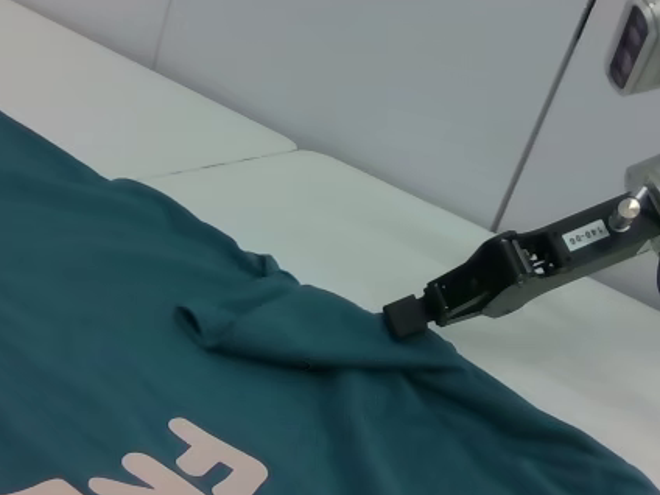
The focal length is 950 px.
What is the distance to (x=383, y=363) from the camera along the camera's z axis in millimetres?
474

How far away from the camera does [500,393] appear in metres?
0.481

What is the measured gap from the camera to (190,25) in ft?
3.045

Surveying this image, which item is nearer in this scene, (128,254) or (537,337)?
(128,254)

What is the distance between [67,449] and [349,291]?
10.70 inches

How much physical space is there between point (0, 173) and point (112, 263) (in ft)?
0.367

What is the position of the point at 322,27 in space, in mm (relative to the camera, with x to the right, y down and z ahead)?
(-7, -202, 869)

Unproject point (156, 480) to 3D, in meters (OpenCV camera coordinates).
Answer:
(-0.064, 0.087, 0.351)

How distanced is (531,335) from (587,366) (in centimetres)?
4.0

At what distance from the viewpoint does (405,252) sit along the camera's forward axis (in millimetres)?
702

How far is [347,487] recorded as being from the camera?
0.390 metres

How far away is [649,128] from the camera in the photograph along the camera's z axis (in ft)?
2.564

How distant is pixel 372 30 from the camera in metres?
0.851

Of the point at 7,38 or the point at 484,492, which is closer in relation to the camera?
the point at 484,492

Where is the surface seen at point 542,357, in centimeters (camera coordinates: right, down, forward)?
(13.3, 6.9, 60.6)

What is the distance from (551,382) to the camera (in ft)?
1.881

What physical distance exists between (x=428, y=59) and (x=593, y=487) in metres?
0.482

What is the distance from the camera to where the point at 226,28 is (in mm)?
912

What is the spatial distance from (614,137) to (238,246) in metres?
0.360

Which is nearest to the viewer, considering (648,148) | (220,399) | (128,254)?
(220,399)

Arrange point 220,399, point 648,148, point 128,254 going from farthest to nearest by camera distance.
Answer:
point 648,148 → point 128,254 → point 220,399

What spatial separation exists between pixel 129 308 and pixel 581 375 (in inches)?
11.54

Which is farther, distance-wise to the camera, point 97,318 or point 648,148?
point 648,148
